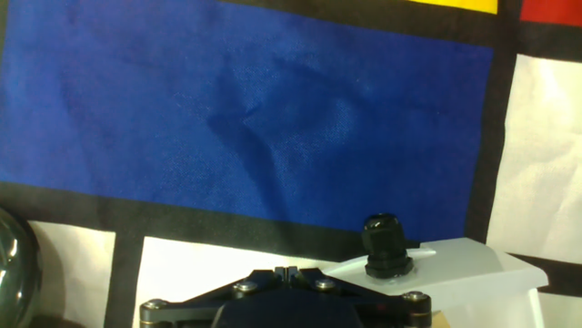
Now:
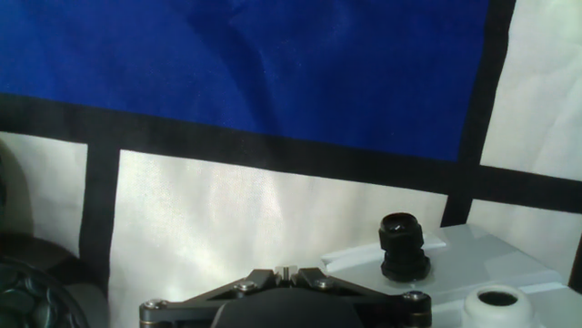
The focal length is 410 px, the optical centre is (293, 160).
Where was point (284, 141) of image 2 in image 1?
[293, 227]
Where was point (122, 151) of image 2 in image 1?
[146, 238]
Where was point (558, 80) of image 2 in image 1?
[559, 167]
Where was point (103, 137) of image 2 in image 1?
[129, 225]
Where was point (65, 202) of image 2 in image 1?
[93, 285]
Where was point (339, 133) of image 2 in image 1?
[345, 219]
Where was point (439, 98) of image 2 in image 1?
[441, 186]
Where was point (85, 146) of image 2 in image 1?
[113, 234]
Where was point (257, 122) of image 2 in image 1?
[268, 210]
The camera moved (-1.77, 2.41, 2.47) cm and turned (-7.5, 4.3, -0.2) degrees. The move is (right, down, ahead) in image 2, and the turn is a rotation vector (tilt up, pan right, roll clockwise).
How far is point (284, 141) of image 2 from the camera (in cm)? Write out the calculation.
Match in image 1: (293, 227)
Lens distortion: small
Without the rotation = (293, 227) rotated by (7.5, -4.3, 0.2) degrees = (262, 173)
Shift in y = 173 − 141 = 32 px
Pixels from centre = 173 − 160 = 13 px
Depth = (focal length × move down − pixels from centre × move ahead) ÷ shift = (410 × 2.41 − 13 × 2.47) ÷ 32 = (988.1 − 32.11) ÷ 32 = 955.99 ÷ 32 = 29.9 cm
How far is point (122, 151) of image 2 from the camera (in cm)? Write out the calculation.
Match in image 1: (146, 238)
Lens distortion: small
Without the rotation = (146, 238) rotated by (7.5, -4.3, 0.2) degrees = (113, 184)
Shift in y = 184 − 151 = 33 px
Pixels from centre = 184 − 160 = 24 px
Depth = (focal length × move down − pixels from centre × move ahead) ÷ shift = (410 × 2.41 − 24 × 2.47) ÷ 33 = (988.1 − 59.28) ÷ 33 = 928.82 ÷ 33 = 28.1 cm
